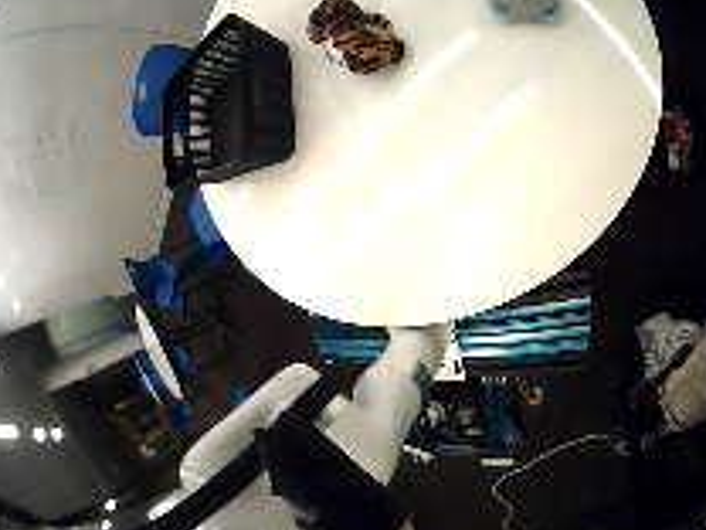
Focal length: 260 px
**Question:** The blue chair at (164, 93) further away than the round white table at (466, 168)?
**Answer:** Yes.

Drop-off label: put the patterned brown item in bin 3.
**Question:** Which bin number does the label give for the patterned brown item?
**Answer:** The label says it goes in bin 3.

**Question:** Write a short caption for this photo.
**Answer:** Robot workspace with a round white table

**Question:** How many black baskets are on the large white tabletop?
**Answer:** One basket

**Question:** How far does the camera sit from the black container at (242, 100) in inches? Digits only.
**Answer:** 13.0

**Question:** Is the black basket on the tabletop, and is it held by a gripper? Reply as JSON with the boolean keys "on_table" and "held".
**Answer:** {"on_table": true, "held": false}

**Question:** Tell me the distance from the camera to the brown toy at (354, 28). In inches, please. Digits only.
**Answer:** 10.5

